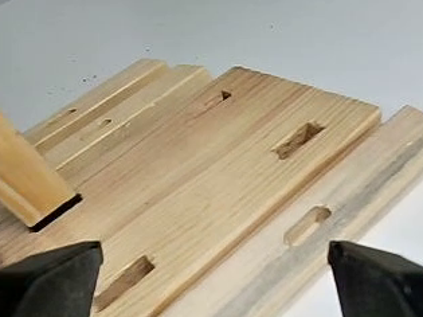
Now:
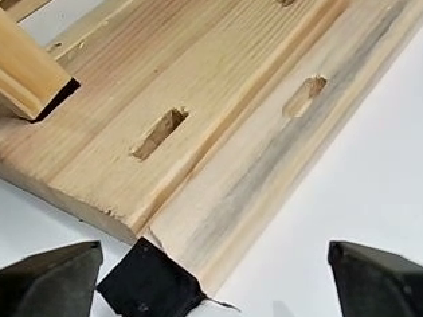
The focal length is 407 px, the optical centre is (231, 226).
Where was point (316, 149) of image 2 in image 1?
[308, 280]
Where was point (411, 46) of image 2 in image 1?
out of view
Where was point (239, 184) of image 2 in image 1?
[229, 306]
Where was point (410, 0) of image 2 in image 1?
out of view
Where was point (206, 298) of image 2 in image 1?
out of view
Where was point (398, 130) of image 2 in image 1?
hidden
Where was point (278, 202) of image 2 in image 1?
out of view
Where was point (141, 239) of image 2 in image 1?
out of view
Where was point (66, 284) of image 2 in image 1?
on the gripper
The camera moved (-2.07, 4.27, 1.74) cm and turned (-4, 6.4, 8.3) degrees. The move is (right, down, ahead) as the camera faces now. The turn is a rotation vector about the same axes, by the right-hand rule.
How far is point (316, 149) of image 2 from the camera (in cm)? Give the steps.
Match in image 1: (308, 280)
Lens distortion: small
Without the rotation = (308, 280) rotated by (4, -6.4, -8.3) degrees = (266, 243)
Parallax in y = 243 - 149 = 94 px
Pixels from centre = 243 - 226 = 17 px
Depth = (focal length * move down - pixels from centre * move ahead) / parallax = (407 * 4.27 - 17 * 1.74) / 94 = (1737.89 - 29.58) / 94 = 1708.31 / 94 = 18.2 cm
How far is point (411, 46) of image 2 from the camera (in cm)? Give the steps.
Match in image 1: out of view, so can't triangulate
Depth ~ 22.6 cm
